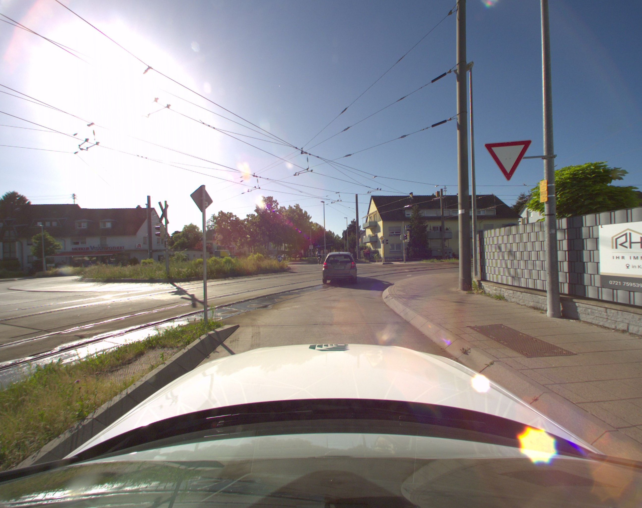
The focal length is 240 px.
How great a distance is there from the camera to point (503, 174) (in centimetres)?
438

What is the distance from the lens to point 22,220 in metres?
40.6

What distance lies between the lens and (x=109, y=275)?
45.7ft

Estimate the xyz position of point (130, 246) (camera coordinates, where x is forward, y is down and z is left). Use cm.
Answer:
(3974, -95, 3231)

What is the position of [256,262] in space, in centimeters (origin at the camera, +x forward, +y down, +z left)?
(1879, 75, 540)

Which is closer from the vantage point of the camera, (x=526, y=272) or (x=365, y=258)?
(x=526, y=272)

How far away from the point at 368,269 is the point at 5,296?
19312 millimetres

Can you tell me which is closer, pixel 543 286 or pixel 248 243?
pixel 543 286

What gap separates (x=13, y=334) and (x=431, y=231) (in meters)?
41.9

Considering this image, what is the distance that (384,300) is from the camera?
740 centimetres

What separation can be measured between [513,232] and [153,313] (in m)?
9.29

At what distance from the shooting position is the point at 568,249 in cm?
445

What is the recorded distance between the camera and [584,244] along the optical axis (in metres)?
4.18

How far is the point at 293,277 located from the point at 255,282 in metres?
2.89

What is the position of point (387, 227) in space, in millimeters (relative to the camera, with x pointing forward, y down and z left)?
(39780, -4145, -10240)

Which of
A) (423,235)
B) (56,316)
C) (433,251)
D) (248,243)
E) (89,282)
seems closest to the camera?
(56,316)

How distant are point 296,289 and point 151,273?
9.84m

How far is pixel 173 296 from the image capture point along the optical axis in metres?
9.00

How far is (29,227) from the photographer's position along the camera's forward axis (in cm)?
3946

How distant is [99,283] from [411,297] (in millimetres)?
15688

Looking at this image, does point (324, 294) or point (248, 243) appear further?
point (248, 243)

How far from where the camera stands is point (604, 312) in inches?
151

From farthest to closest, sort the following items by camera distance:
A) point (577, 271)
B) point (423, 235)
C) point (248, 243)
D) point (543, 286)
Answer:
point (248, 243), point (423, 235), point (543, 286), point (577, 271)
